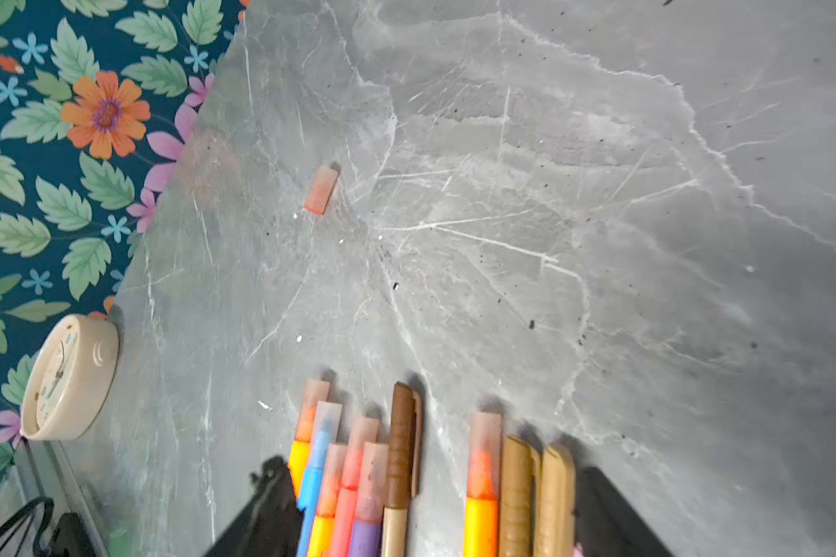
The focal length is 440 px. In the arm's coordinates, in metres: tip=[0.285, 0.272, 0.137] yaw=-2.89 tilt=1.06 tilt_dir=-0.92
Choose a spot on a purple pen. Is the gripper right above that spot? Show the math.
Purple pen: pixel (370, 506)
Where the gripper would land: (595, 489)
Error right in the picture: about -0.117 m
Error up in the picture: about -0.008 m
Picture right, in the arm's axes = (cos(yaw), sin(yaw)) = (cos(-2.89), sin(-2.89)) = (-0.969, -0.249)
Picture up, in the arm's axes = (-sin(yaw), cos(yaw)) = (0.249, -0.969)
Move = error right * picture right + error up * picture up = -0.117 * (-0.969, -0.249) + (-0.008) * (0.249, -0.969) = (0.111, 0.037) m
Target = tip + move = (0.285, 0.272) + (0.111, 0.037) = (0.396, 0.309) m
Distance to move = sqrt(0.111^2 + 0.037^2) = 0.117 m
Lined up (within 0.02 m)? 0.117 >= 0.02, so no
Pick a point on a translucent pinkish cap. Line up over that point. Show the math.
Translucent pinkish cap: pixel (365, 426)
Where the gripper would land: (595, 489)
Error right in the picture: about -0.124 m
Error up in the picture: about 0.029 m
Picture right, in the arm's axes = (cos(yaw), sin(yaw)) = (cos(-2.89), sin(-2.89)) = (-0.969, -0.249)
Picture up, in the arm's axes = (-sin(yaw), cos(yaw)) = (0.249, -0.969)
Move = error right * picture right + error up * picture up = -0.124 * (-0.969, -0.249) + 0.029 * (0.249, -0.969) = (0.127, 0.003) m
Target = tip + move = (0.285, 0.272) + (0.127, 0.003) = (0.412, 0.275) m
Distance to move = sqrt(0.127^2 + 0.003^2) = 0.127 m
Lined up to begin with (within 0.02 m)? 0.127 >= 0.02, so no
